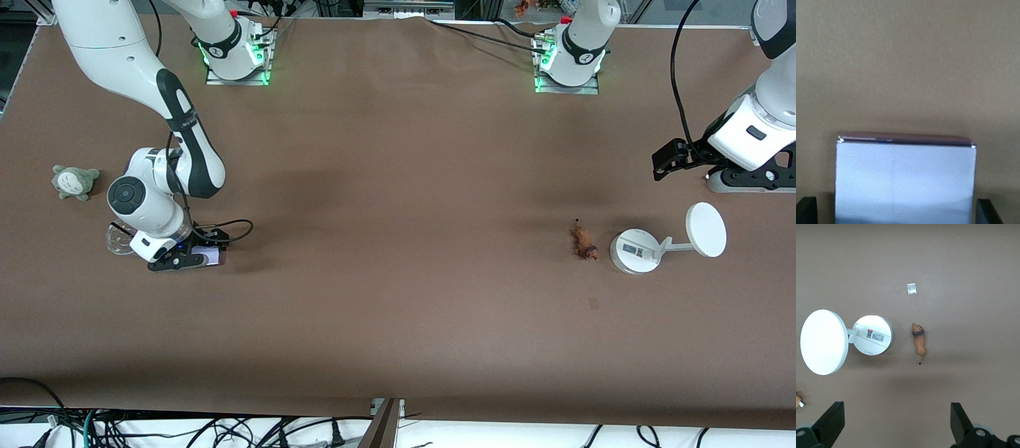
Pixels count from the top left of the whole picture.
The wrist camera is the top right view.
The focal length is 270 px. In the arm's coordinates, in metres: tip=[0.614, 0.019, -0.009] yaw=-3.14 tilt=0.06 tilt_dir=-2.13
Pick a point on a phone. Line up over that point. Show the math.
Phone: pixel (905, 197)
Going straight down, the gripper lands at: (899, 205)
Gap right in the image ≈ 0.004 m
Gap up in the image ≈ 0.012 m
Image right, in the arm's axes = (cos(yaw), sin(yaw)) = (cos(-3.14), sin(-3.14)) = (-1.000, -0.002)
Image up, in the arm's axes = (-sin(yaw), cos(yaw)) = (0.002, -1.000)
Move = gap right × image right + gap up × image up = 0.004 × (-1.000, -0.002) + 0.012 × (0.002, -1.000) = (-0.004, -0.012) m
Target = tip + move = (0.614, 0.019) + (-0.004, -0.012) = (0.610, 0.007) m
Distance to move = √((-0.004)² + (-0.012)²) = 0.013 m
Lined up before moving (within 0.02 m)? 0.013 < 0.02, so yes
